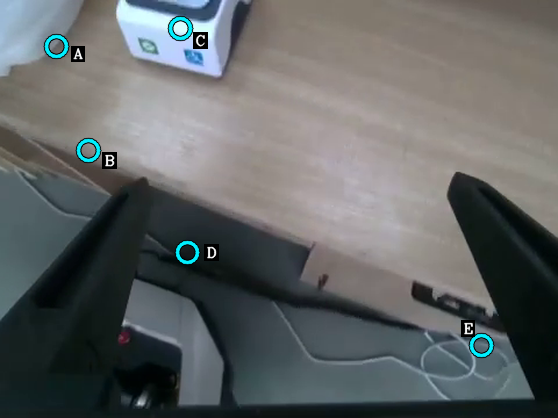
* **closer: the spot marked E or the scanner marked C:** The scanner marked C.
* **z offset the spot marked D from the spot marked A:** 67.8 centimetres.
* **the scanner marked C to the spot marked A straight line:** 15.6 centimetres.
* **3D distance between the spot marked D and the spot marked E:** 83.6 centimetres.
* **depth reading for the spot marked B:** 35.2 centimetres.
